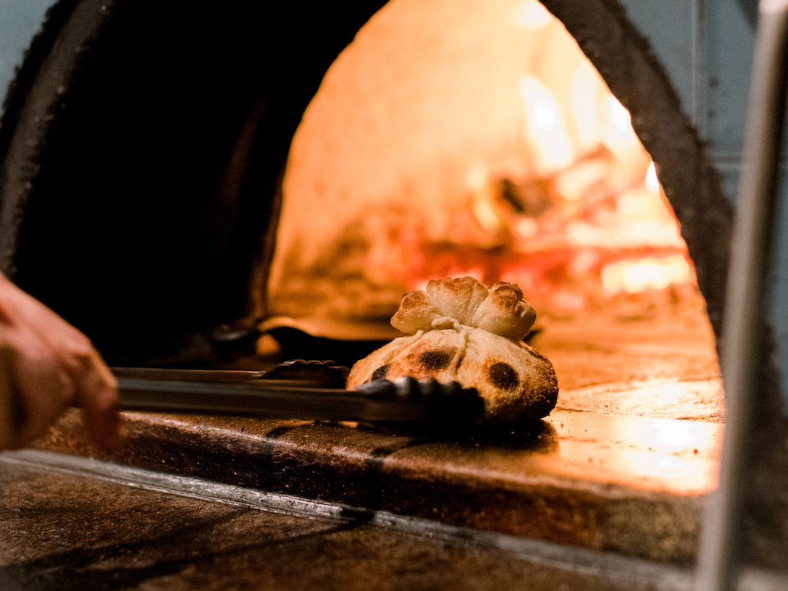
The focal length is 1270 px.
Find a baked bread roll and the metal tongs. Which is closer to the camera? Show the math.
Baked bread roll: pixel (469, 348), depth ~ 76.0 cm
Metal tongs: pixel (297, 395), depth ~ 61.6 cm
Depths: 61.6 < 76.0
Answer: metal tongs
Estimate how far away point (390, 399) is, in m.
0.67
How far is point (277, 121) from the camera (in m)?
1.05
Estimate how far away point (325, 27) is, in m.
1.01
